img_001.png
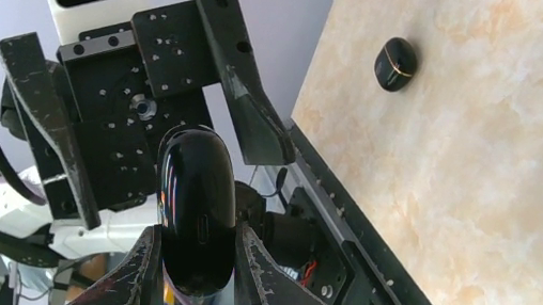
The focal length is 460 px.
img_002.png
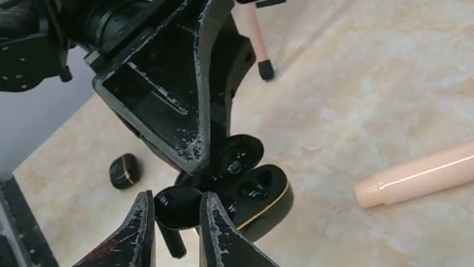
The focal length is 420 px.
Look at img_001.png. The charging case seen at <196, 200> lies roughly 23 mm from the fingertips.
